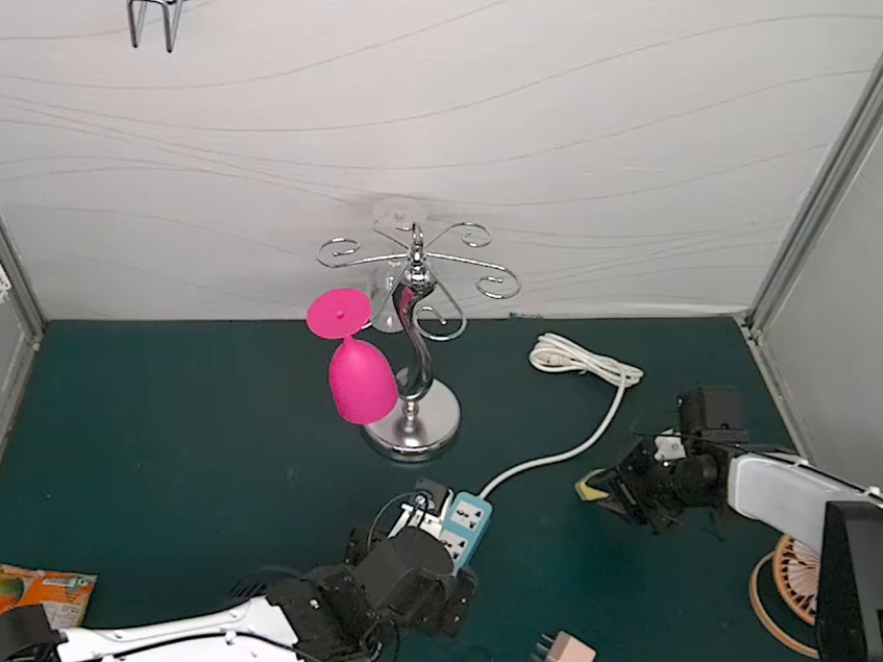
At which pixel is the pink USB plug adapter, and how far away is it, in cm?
(566, 653), 86.6 cm
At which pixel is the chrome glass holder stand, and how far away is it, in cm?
(423, 420), 112.0 cm
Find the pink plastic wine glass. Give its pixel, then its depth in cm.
(363, 384), 93.3 cm
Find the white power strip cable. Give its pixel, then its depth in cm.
(549, 352), 115.9 cm
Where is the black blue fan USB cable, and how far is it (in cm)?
(489, 654), 88.5 cm
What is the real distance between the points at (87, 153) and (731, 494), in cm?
88.9
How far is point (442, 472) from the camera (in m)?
1.066
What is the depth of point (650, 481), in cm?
86.8
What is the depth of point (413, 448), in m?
1.111
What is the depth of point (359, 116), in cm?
99.8
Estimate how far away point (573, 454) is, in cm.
106.2
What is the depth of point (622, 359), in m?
1.157
